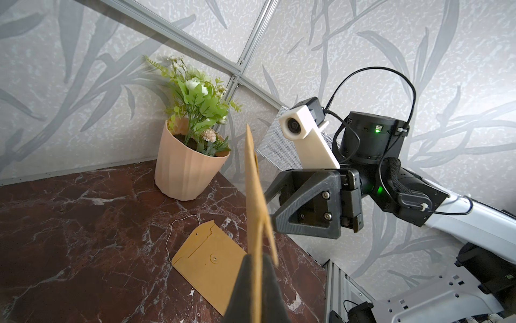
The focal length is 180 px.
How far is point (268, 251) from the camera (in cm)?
57.6
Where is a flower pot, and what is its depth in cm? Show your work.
Location: (187, 169)
Edges: (158, 154), (211, 179)
Span in pixels = √((211 − 158)² + (179 − 154)²) = 59 px
Actual span ≈ 16.1 cm
Depth = focal length × actual span / span in pixels = 180 × 16.1 / 59 = 49.1 cm
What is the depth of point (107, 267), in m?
0.340
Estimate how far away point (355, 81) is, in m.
0.625
